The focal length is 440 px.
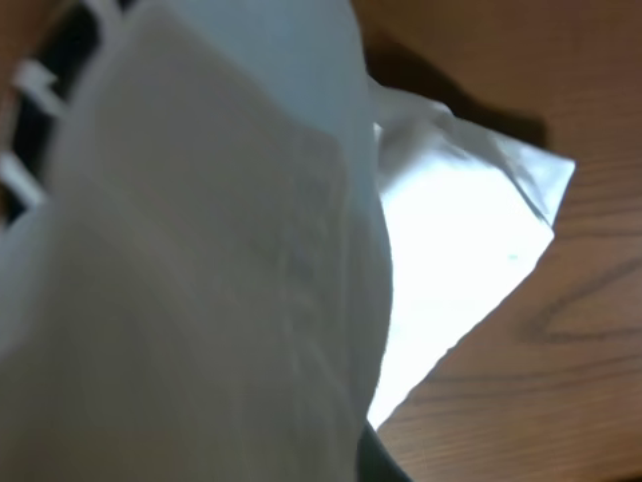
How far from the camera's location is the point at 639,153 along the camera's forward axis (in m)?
0.232

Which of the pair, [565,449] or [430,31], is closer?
[430,31]

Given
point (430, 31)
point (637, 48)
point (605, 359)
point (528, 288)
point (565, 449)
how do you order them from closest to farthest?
point (430, 31)
point (637, 48)
point (528, 288)
point (605, 359)
point (565, 449)

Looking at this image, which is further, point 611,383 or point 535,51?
point 611,383

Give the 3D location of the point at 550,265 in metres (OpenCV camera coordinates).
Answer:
(0.126, 0.014, 0.246)

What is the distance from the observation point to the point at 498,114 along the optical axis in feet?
0.687

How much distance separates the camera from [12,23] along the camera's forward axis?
0.159m

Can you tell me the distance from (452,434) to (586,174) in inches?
6.78

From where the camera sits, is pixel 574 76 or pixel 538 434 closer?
pixel 574 76

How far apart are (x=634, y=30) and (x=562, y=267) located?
0.119 m

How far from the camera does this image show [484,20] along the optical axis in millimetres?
193

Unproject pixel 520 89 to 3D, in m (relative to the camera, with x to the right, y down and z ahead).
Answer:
(0.093, -0.071, 0.207)

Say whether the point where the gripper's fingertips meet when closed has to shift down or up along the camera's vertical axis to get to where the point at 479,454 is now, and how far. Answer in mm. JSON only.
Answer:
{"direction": "down", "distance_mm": 106}

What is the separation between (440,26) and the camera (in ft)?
0.624

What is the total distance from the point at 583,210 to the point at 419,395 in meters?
0.137

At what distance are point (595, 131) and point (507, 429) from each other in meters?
0.187

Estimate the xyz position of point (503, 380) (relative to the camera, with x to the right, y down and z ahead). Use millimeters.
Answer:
(111, 85, 270)

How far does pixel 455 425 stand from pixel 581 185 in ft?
0.522

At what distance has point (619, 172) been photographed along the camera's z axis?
0.233 m

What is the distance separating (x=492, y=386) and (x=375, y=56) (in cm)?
20.4

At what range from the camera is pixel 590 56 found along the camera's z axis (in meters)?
0.208

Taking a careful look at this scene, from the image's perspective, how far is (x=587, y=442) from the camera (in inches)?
11.93

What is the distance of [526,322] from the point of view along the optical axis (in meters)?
0.257

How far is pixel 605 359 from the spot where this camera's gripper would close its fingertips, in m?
0.262

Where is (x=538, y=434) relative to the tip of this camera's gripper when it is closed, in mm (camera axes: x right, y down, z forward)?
(149, 93, 197)

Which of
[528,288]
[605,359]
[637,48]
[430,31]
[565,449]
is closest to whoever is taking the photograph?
[430,31]
